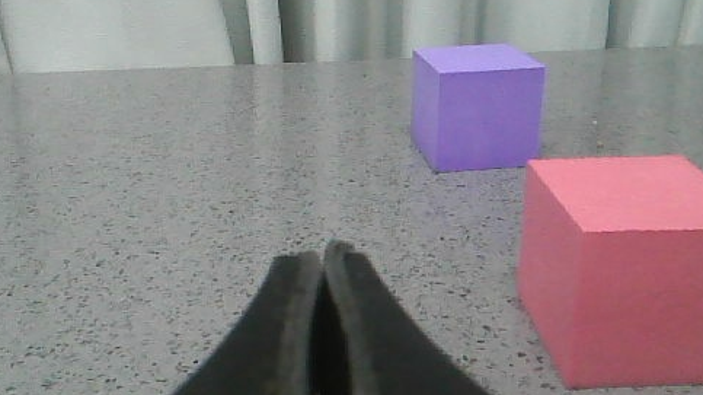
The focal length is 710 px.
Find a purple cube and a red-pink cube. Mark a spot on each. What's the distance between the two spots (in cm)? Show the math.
Purple cube: at (478, 104), depth ≈ 40.0 cm
Red-pink cube: at (638, 266), depth ≈ 22.4 cm
Offset in the image plane ≈ 5.9 cm
Depth offset = 40.0 - 22.4 = 17.6 cm
Total distance = √(offset in the image plane² + depth offset²) = √(5.9² + 17.6²) = 18.6 cm
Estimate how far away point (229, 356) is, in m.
0.08
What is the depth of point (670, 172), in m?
0.26
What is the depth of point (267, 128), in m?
0.49
